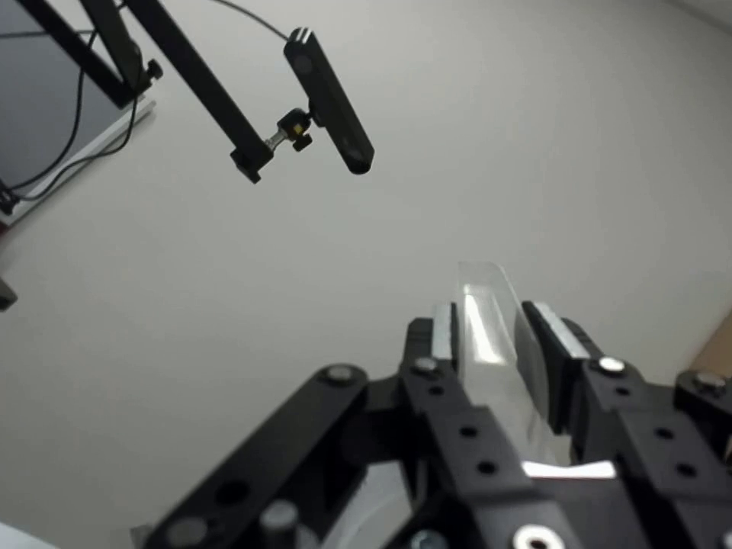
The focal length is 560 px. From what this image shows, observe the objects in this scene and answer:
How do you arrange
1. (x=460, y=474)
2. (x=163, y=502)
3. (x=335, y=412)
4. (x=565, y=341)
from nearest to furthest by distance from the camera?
1. (x=460, y=474)
2. (x=335, y=412)
3. (x=565, y=341)
4. (x=163, y=502)

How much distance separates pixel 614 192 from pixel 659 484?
65.48 inches

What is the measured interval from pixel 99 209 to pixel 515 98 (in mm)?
1218

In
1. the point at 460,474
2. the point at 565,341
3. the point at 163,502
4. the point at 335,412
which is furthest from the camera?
the point at 163,502

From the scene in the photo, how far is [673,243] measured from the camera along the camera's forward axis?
156.2cm

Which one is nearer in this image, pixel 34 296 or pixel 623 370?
pixel 623 370

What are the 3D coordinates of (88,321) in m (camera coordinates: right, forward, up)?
(-0.739, 1.513, -0.125)

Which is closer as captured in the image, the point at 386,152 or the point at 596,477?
the point at 596,477

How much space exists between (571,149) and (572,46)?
0.330 metres

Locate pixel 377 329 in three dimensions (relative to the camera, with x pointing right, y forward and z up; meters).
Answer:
(0.030, 1.518, -0.150)

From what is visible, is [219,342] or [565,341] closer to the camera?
[565,341]

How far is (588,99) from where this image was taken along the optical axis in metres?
1.631

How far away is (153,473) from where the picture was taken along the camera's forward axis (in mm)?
1467

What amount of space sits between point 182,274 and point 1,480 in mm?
688

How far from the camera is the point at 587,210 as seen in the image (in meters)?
1.575

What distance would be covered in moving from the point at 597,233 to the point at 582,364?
5.127 ft

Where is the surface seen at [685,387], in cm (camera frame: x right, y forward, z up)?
(6.8, 11.8, -2.4)

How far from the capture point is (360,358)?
1.509 metres

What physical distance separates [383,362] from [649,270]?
79.1 centimetres

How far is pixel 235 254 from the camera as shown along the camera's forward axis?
1.540m

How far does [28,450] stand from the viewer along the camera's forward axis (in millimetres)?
1468

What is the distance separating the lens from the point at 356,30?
164.5 centimetres

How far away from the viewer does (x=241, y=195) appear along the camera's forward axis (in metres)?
1.564
